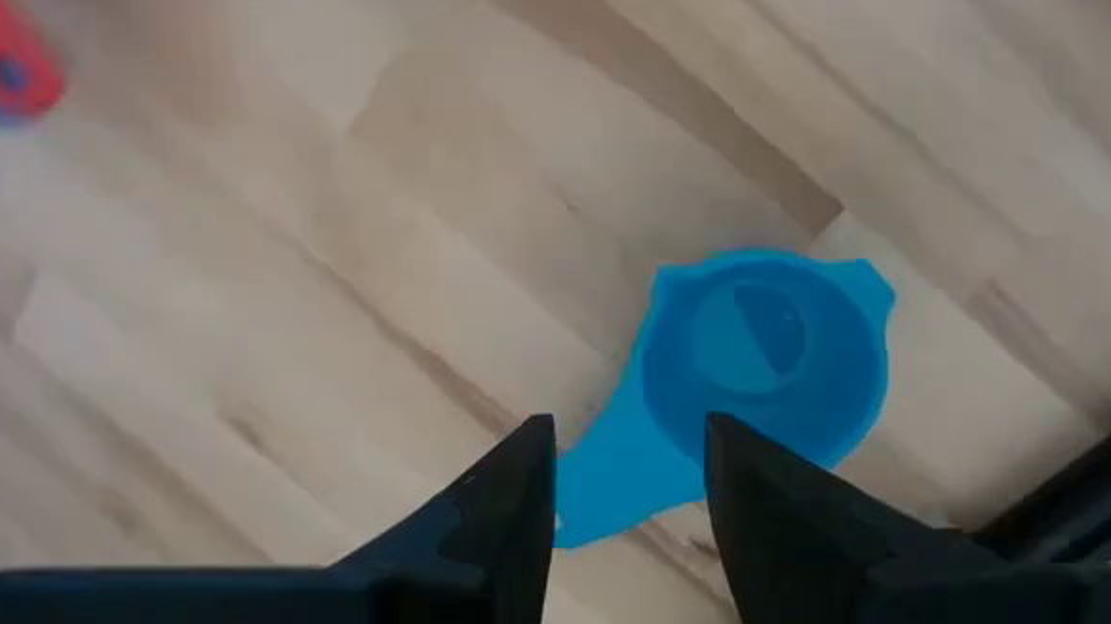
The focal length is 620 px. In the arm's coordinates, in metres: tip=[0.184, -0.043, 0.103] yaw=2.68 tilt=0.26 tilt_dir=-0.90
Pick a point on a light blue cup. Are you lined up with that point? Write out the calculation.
Light blue cup: at (761, 339)
Spot straight below the gripper: (679, 320)
Gap right in the picture ≈ 0.026 m
Gap up in the picture ≈ -0.010 m
Picture right, in the arm's axes = (cos(yaw), sin(yaw)) = (cos(2.68), sin(2.68)) = (-0.895, 0.445)
Picture up, in the arm's axes = (-sin(yaw), cos(yaw)) = (-0.445, -0.895)
Move = gap right * picture right + gap up * picture up = 0.026 * (-0.895, 0.445) + (-0.010) * (-0.445, -0.895) = (-0.019, 0.021) m
Target = tip + move = (0.184, -0.043) + (-0.019, 0.021) = (0.165, -0.022) m
Distance to move = sqrt((-0.019)^2 + 0.021^2) = 0.028 m
Lined up (within 0.02 m)? 0.028 >= 0.02, so no
